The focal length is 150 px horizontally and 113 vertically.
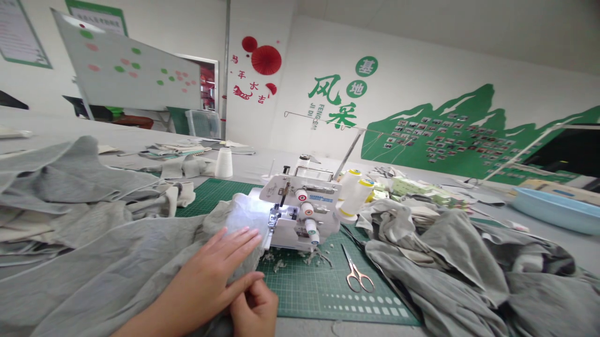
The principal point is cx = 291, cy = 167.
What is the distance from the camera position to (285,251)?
1.166ft

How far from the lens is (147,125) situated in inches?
139.54

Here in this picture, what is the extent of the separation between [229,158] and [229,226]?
419mm

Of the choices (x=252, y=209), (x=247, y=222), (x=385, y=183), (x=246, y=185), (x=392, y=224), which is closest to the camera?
(x=247, y=222)

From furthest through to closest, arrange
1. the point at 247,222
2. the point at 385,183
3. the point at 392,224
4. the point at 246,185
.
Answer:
the point at 385,183 → the point at 246,185 → the point at 392,224 → the point at 247,222

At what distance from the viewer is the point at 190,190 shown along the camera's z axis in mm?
524

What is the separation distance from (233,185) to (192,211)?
200mm

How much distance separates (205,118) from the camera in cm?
249.7

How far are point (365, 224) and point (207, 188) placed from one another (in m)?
0.601

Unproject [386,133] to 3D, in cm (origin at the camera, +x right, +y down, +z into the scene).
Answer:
(210.2, -101.0, 322.8)

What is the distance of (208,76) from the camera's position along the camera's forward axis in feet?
9.163

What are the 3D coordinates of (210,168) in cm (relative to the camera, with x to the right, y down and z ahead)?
(-42.4, 0.4, 75.1)

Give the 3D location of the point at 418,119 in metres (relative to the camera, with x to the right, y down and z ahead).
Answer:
(2.597, -1.322, 2.973)

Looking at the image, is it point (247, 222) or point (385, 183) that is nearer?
point (247, 222)

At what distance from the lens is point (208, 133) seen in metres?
2.806

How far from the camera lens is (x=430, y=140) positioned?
344.6cm

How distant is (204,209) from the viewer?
46.0 cm

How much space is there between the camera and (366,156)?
335.4 centimetres

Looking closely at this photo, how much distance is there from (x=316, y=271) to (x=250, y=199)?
26.1 centimetres

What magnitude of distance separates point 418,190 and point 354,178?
0.583 metres

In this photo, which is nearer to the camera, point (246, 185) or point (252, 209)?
point (252, 209)

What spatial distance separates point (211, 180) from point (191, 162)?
0.502ft

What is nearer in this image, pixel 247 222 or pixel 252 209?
pixel 247 222
